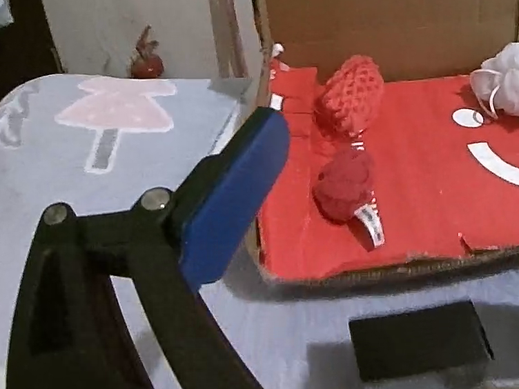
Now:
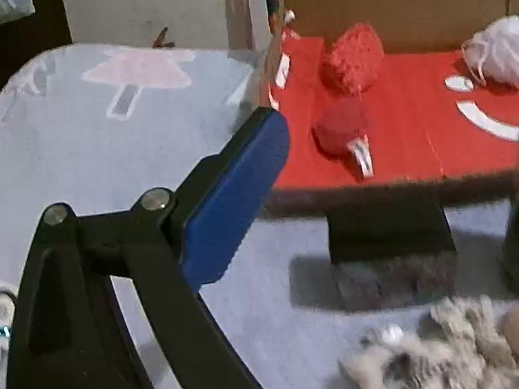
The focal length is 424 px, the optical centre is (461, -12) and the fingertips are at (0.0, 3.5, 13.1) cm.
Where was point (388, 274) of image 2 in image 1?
[420, 381]
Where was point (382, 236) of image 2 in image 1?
[407, 355]
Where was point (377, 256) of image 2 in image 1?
[408, 372]
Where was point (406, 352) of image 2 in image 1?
out of view
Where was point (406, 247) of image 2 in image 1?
[435, 360]
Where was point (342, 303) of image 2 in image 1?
out of view
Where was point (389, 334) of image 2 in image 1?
out of view
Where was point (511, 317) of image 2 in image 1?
out of view
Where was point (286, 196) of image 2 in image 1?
[294, 279]
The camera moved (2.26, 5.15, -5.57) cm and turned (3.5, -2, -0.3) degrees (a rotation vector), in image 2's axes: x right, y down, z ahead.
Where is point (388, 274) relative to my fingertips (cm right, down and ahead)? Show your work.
In image 1: (420, 381)
Lens distortion: too large to triangulate
Depth by eye ≈ 18.6 cm
Right of the camera ≈ -3.9 cm
Down from the camera ≈ 15.2 cm
From the fingertips = (right, down, depth) − fingertips = (-3.9, 15.2, 18.6) − (0.0, 3.5, 13.1) = (-3.9, 11.7, 5.5) cm
Between the fingers? no
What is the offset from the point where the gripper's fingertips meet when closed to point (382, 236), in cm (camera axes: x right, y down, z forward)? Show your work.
In image 1: (407, 355)
Lens distortion: too large to triangulate
Depth by eye ≈ 19.5 cm
Right of the camera ≈ -4.2 cm
Down from the camera ≈ 13.2 cm
From the fingertips = (right, down, depth) − fingertips = (-4.2, 13.2, 19.5) − (0.0, 3.5, 13.1) = (-4.2, 9.7, 6.4) cm
Between the fingers? no
